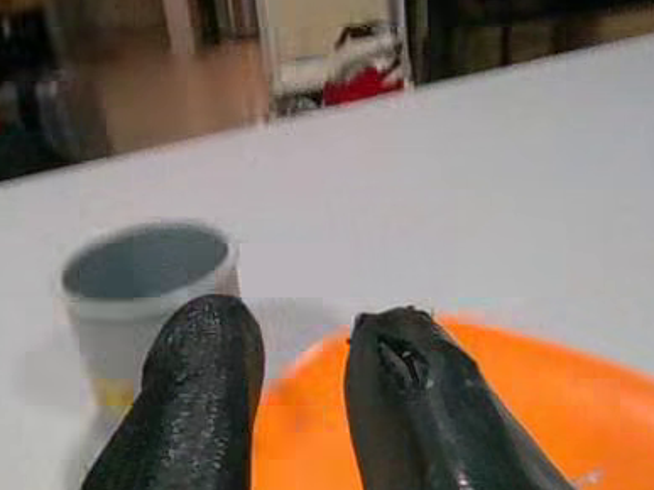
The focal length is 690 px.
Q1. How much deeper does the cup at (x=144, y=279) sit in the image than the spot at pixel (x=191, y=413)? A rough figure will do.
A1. 26 cm

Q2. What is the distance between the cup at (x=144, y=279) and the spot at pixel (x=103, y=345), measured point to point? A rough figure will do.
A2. 6 cm

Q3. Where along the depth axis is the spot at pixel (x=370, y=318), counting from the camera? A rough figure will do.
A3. 9 cm

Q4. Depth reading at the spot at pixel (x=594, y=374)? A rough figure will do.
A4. 30 cm

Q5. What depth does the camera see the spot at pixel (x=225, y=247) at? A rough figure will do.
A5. 30 cm

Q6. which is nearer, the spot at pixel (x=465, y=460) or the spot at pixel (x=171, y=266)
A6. The spot at pixel (x=465, y=460)

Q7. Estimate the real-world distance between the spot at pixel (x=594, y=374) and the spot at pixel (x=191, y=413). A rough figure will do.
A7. 27 cm

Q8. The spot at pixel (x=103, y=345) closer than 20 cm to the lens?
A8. No

